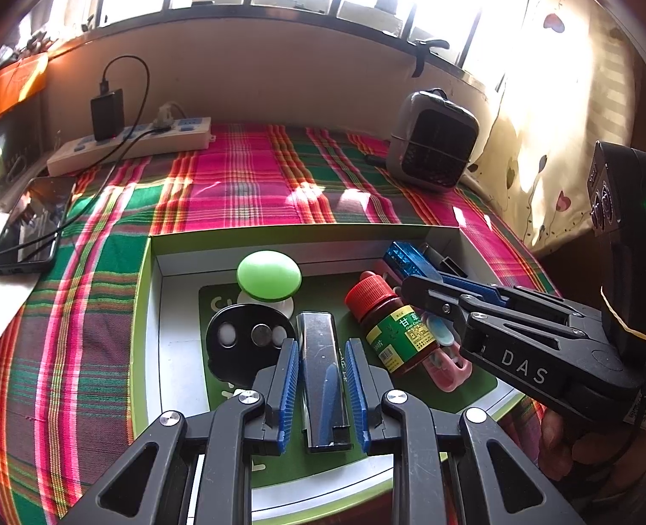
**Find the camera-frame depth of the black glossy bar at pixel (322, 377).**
121mm.

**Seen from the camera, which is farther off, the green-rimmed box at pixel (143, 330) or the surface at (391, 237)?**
The surface at (391, 237).

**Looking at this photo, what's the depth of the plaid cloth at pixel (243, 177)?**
259mm.

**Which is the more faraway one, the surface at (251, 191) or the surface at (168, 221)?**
The surface at (251, 191).

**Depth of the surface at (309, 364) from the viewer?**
124mm.

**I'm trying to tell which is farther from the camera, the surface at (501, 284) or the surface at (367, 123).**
The surface at (367, 123).

